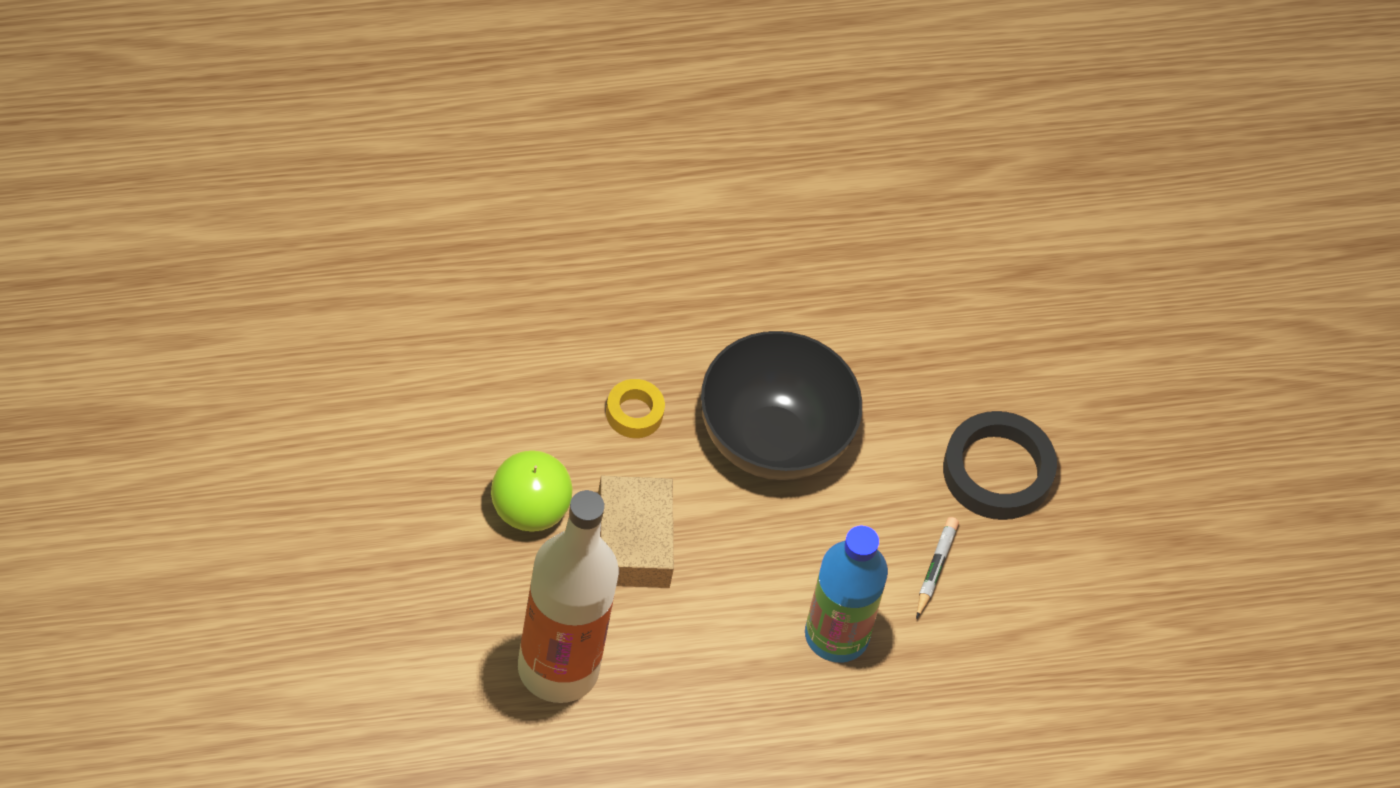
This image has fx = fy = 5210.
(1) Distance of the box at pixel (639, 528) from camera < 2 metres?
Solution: No
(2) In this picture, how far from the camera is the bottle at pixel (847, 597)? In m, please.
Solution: 4.74 metres
